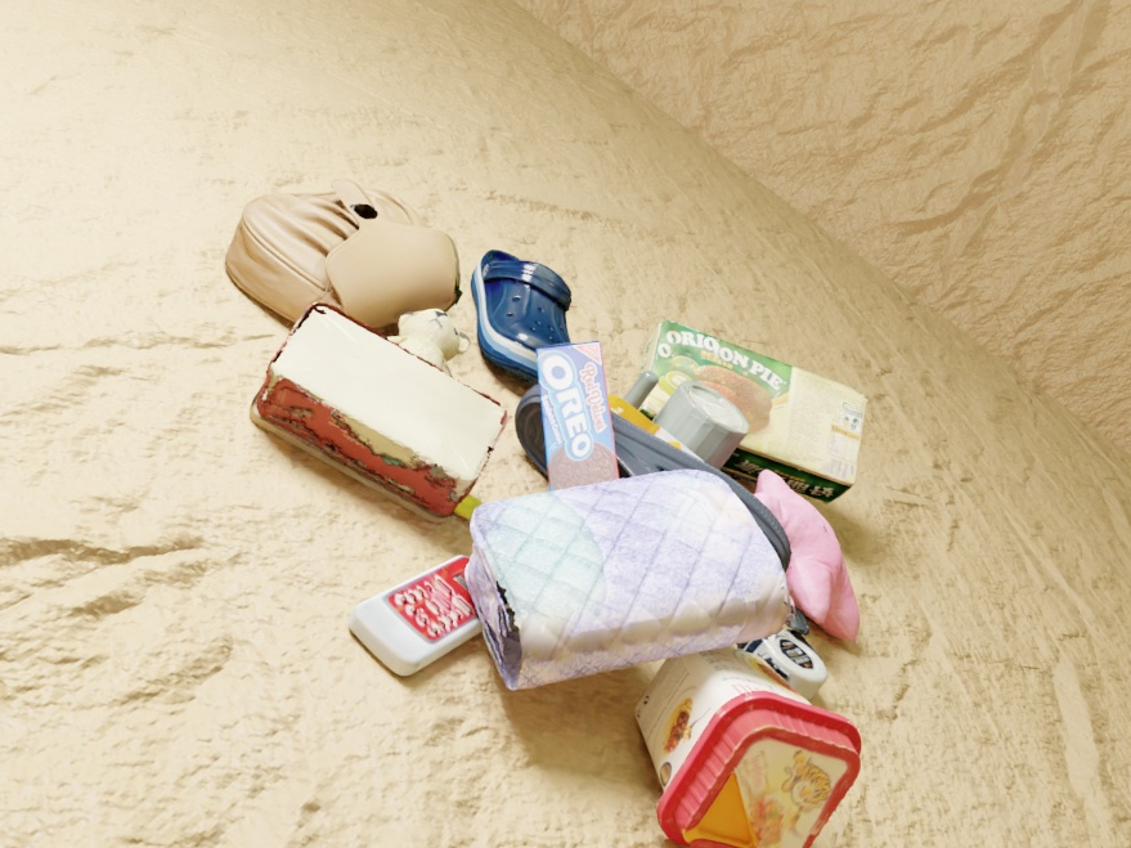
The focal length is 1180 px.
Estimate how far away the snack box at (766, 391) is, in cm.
122.4
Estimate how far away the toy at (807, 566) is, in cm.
110.7
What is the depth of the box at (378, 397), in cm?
85.6
